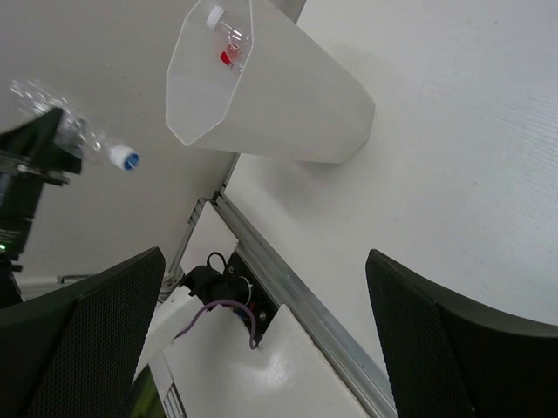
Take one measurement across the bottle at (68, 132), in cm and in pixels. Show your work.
True size ~ 5.2 cm
Edges: (58, 146), (81, 116)
Size in pixels = sqrt((81 - 58)**2 + (146 - 116)**2) = 38 px
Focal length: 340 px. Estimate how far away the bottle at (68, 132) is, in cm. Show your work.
Depth = focal length * true size / size in pixels = 340 * 5.2 / 38 = 46.5 cm
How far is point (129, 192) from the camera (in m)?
0.832
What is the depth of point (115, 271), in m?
0.111
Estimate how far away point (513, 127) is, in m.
0.425
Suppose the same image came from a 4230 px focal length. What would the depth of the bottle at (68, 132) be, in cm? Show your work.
Depth = focal length * true size / size in pixels = 4230 * 5.2 / 38 = 578.8 cm
